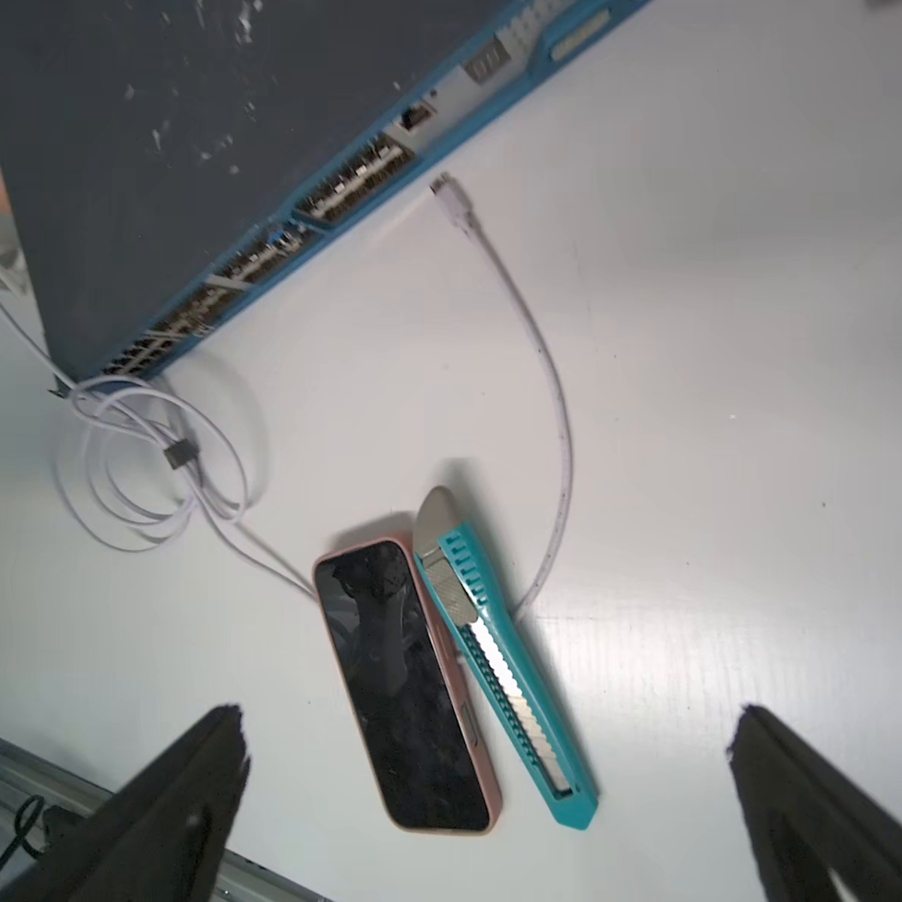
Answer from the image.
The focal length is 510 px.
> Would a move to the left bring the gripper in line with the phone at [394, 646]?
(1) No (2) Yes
(2) Yes
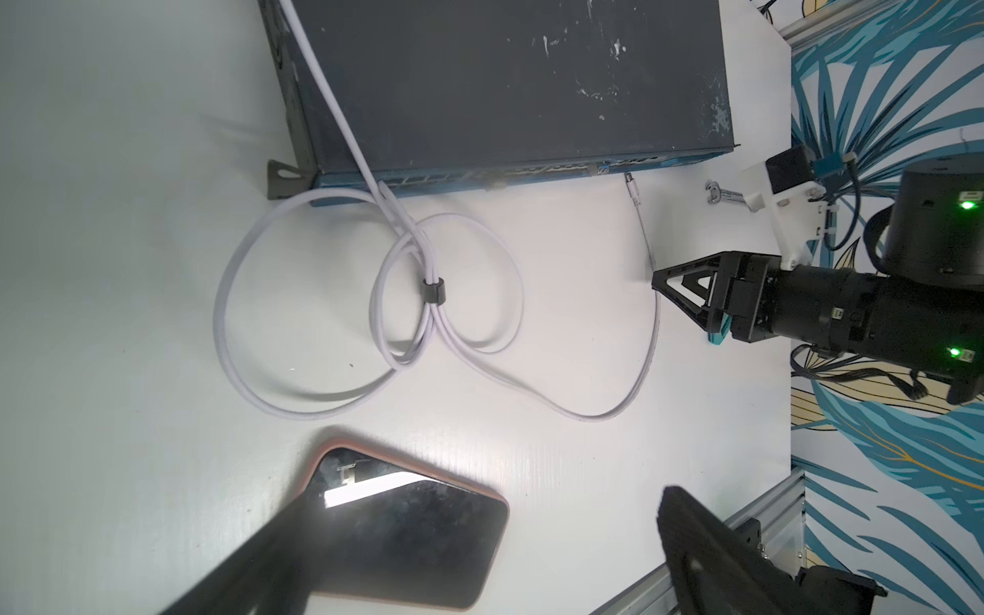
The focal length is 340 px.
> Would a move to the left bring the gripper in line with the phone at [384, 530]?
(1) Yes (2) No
(1) Yes
